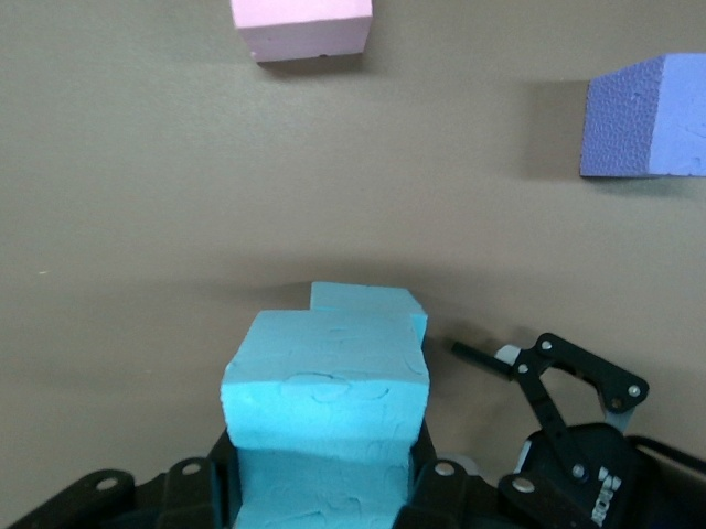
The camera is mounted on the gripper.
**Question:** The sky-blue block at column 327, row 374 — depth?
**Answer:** 0.135 m

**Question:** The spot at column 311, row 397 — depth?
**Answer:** 0.131 m

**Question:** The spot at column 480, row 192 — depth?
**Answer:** 0.270 m

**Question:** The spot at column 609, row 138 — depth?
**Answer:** 0.239 m

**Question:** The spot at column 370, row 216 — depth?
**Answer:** 0.267 m

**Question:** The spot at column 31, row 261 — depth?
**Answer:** 0.255 m

